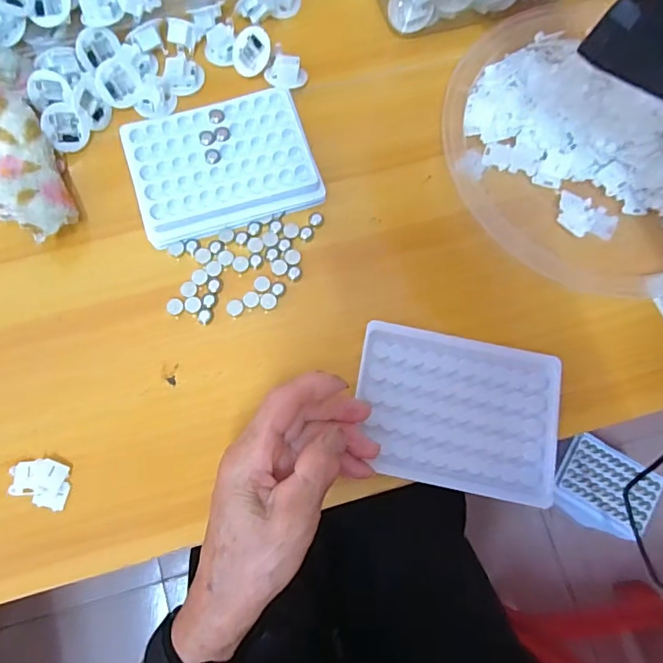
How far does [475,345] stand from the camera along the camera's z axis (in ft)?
1.155

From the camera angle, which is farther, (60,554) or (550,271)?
(550,271)

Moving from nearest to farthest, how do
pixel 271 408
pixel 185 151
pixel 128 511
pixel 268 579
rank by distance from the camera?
1. pixel 268 579
2. pixel 271 408
3. pixel 128 511
4. pixel 185 151

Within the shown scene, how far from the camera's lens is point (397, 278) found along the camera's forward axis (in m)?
0.365

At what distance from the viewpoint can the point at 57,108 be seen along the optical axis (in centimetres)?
32.8

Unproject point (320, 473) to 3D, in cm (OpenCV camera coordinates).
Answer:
(-0.8, 7.4, 25.9)

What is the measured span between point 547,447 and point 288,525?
0.184m

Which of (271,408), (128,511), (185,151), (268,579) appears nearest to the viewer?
(268,579)

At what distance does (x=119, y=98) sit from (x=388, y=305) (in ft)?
0.817

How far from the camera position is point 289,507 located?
0.812 feet

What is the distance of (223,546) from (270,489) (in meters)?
0.037

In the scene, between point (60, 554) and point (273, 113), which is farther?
point (273, 113)

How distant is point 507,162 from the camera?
0.382 metres

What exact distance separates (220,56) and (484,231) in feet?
0.777

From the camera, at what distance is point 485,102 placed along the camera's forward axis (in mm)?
383

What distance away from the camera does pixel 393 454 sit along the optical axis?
0.325m

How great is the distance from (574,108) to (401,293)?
0.582ft

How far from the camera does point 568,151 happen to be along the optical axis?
0.383 meters

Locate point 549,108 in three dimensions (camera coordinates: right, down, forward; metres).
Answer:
(0.150, -0.157, 0.380)

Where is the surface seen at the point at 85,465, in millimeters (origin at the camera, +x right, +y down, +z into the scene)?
(-159, 87, 297)

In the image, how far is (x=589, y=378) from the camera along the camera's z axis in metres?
0.366

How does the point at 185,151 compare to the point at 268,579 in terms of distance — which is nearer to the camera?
the point at 268,579

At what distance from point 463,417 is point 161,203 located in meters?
0.248
